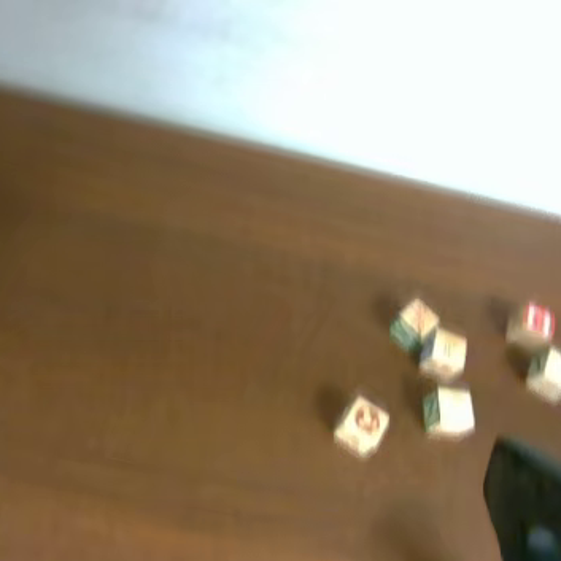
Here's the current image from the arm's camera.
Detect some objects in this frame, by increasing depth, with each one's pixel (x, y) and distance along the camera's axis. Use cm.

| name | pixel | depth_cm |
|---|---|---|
| small wooden cube | [361, 428] | 41.2 |
| small wooden cube | [448, 410] | 43.4 |
| small wooden cube | [442, 356] | 46.2 |
| small wooden cube | [417, 321] | 47.6 |
| small wooden cube | [531, 328] | 49.8 |

